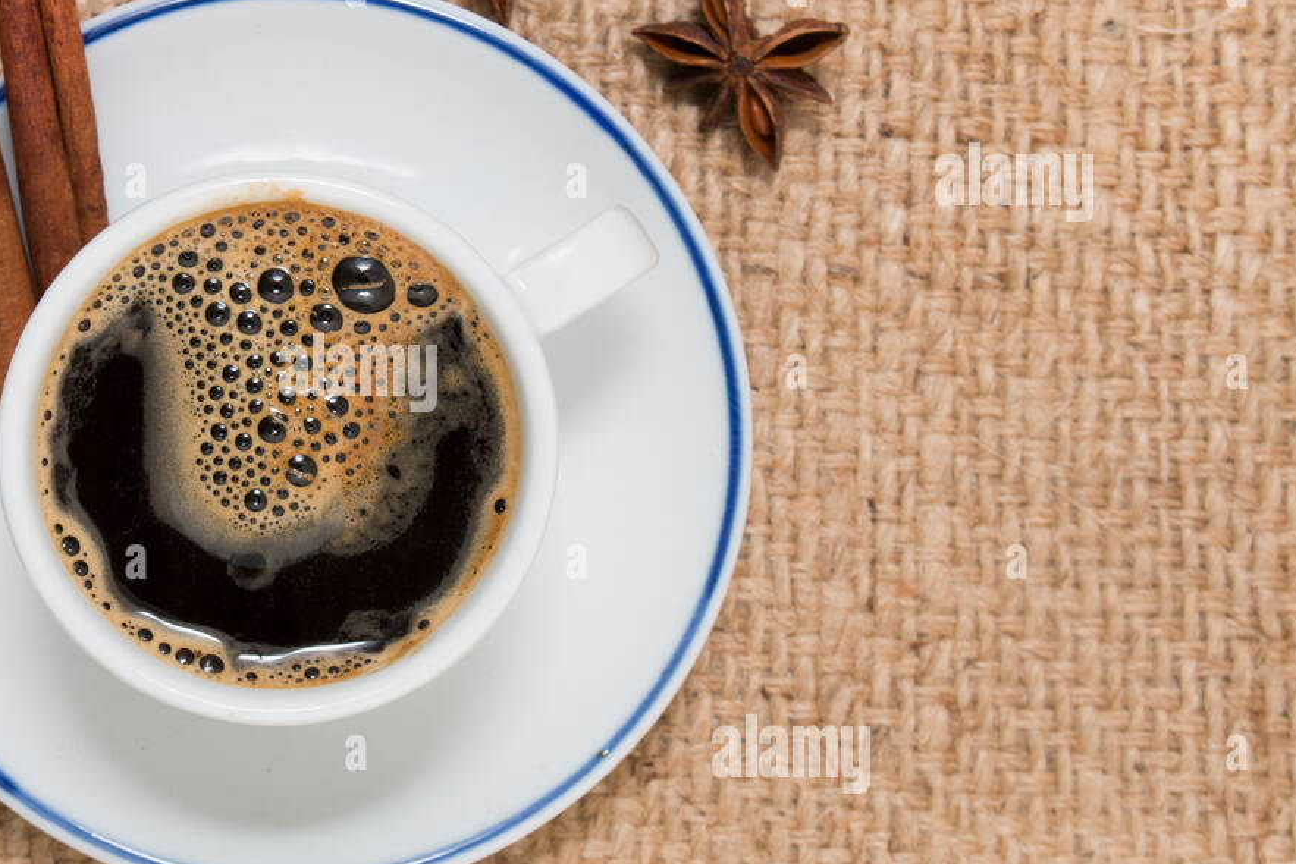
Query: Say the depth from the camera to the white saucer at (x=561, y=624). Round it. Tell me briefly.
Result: 34 centimeters, roughly.
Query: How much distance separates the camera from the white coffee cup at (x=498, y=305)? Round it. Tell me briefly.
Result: Maybe 31 centimeters.
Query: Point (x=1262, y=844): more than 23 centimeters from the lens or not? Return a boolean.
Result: True
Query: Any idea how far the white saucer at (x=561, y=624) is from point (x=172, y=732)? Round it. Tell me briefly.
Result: Roughly 6 centimeters.
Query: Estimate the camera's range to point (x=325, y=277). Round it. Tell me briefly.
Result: 32 centimeters.
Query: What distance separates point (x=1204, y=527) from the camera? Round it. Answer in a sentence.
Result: The camera is 37 centimeters from point (x=1204, y=527).
